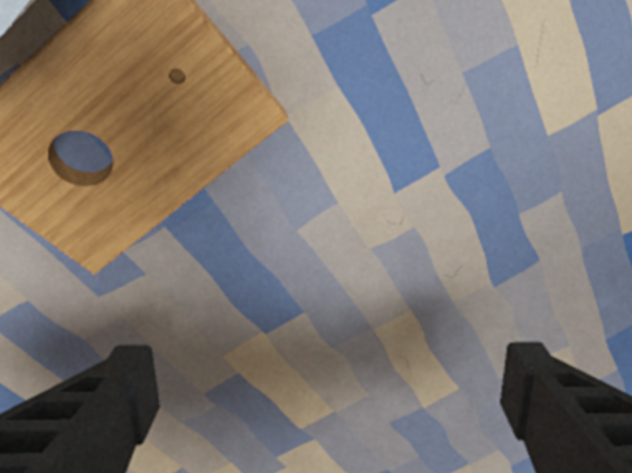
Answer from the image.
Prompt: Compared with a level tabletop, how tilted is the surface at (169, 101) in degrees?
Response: 0

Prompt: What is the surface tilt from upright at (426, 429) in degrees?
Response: 90

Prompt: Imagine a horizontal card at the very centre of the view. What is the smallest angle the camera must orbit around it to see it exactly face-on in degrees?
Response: 34

